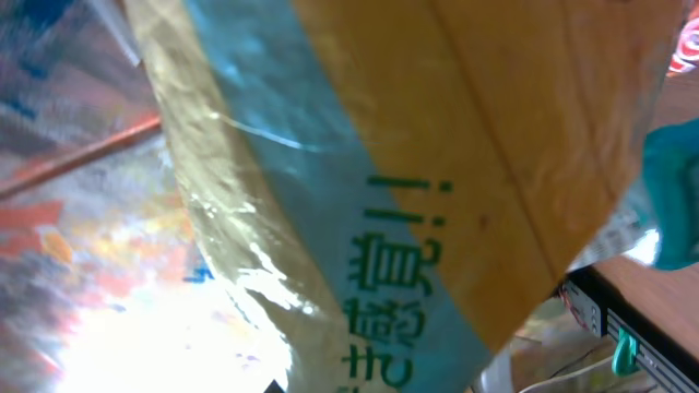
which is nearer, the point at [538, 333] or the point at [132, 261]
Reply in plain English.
Measured from the camera, the closer of the point at [538, 333] and the point at [132, 261] is the point at [132, 261].
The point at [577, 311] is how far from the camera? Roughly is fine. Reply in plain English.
Seen from the camera, the point at [577, 311] lies at a depth of 505 millimeters.
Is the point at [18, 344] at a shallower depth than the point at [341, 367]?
no
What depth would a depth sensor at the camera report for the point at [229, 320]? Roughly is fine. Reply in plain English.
The picture puts the point at [229, 320] at a depth of 1213 millimeters.
